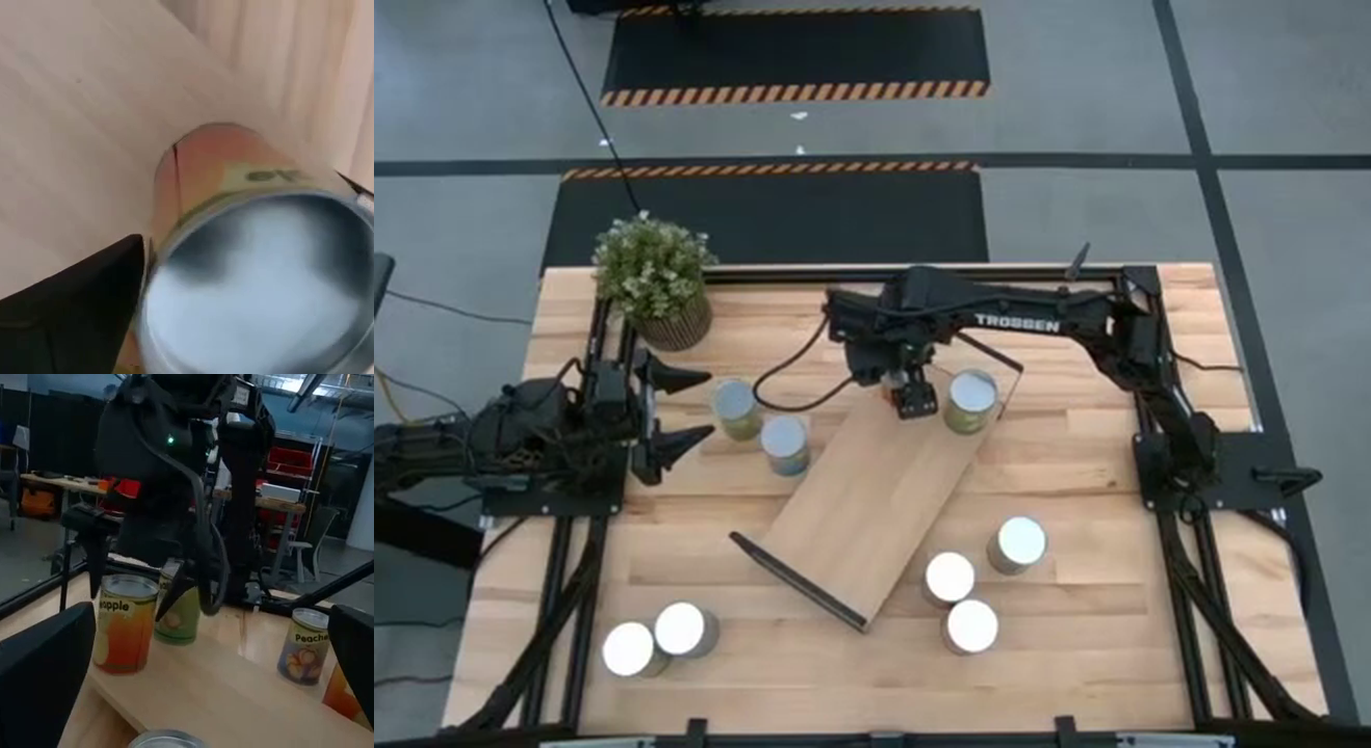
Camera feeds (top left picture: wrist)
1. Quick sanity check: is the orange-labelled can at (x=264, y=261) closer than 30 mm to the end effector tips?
Yes.
